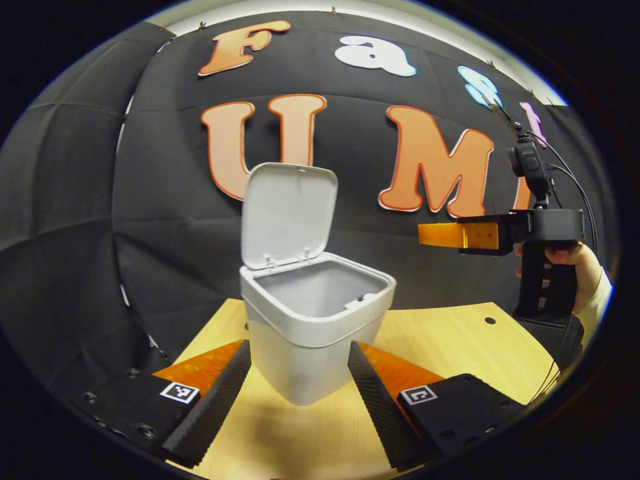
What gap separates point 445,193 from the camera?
0.497 m

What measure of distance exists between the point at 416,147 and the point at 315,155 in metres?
0.258

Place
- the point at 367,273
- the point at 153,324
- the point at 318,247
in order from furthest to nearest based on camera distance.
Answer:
the point at 153,324
the point at 318,247
the point at 367,273

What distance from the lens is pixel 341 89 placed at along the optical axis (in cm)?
40.6

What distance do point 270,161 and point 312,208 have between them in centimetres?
18.9

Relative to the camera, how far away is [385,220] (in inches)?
21.17

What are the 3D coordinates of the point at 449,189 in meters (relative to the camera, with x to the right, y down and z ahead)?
(0.355, -0.158, 0.492)

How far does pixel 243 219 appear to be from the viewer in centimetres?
33.3

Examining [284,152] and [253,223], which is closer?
[253,223]

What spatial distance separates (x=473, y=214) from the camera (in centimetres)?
51.7

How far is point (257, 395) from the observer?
0.334 meters

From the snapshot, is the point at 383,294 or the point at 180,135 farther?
the point at 180,135

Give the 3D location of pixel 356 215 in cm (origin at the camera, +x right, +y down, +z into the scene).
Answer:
(9.3, -7.0, 53.4)

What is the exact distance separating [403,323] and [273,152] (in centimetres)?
68.8

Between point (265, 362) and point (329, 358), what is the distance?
6.61 inches

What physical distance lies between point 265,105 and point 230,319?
2.375 ft

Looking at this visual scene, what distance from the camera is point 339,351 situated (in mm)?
273

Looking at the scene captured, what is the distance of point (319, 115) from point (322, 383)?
2.073 ft

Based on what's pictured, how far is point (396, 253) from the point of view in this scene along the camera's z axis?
58.2 centimetres

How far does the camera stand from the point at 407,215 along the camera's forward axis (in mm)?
530

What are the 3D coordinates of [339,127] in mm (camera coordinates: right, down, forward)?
(53, -304, 441)

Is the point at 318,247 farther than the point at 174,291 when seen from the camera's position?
No

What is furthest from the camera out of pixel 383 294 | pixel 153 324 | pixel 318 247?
pixel 153 324
